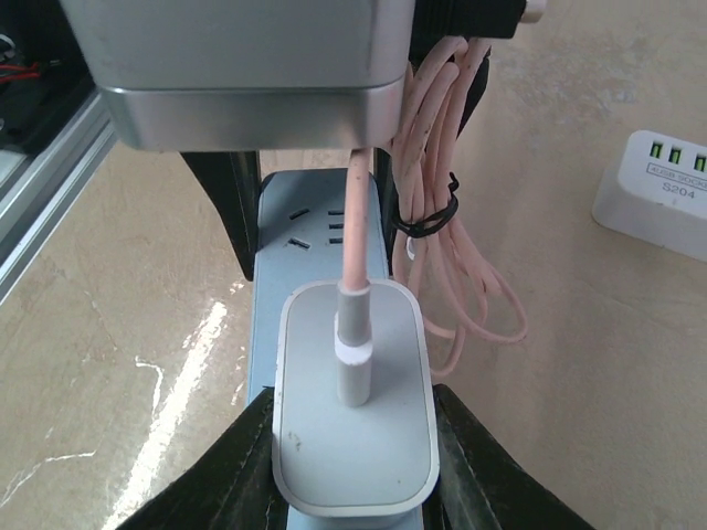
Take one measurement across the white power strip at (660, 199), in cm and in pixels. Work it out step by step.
True size ≈ 5.8 cm
Endpoints: (646, 241), (681, 140)
Size in pixels = √((681 − 646)² + (241 − 140)²) = 107 px
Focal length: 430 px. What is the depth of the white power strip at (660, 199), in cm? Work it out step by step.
Distance from the camera = focal length × true size ÷ size in pixels = 430 × 5.8 ÷ 107 = 23.3 cm
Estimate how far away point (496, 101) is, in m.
0.297
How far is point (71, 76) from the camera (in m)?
0.319
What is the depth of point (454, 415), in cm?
7.8
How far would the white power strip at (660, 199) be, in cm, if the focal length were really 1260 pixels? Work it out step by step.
Distance from the camera = focal length × true size ÷ size in pixels = 1260 × 5.8 ÷ 107 = 68.3 cm
